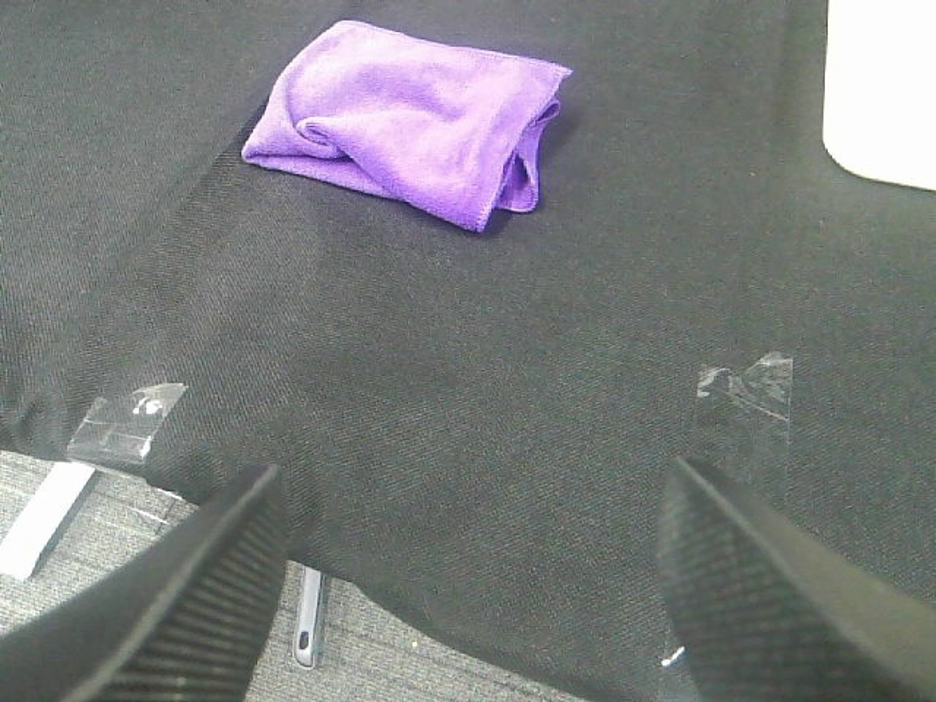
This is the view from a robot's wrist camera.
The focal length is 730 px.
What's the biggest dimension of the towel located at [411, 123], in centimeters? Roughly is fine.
Taking its longest dimension, the towel located at [411, 123] measures about 18 centimetres.
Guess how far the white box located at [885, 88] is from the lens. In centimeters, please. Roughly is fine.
From the lens, the white box located at [885, 88] is about 48 centimetres away.
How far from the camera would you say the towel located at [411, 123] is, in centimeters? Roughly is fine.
The distance between the camera and the towel located at [411, 123] comes out to 47 centimetres.
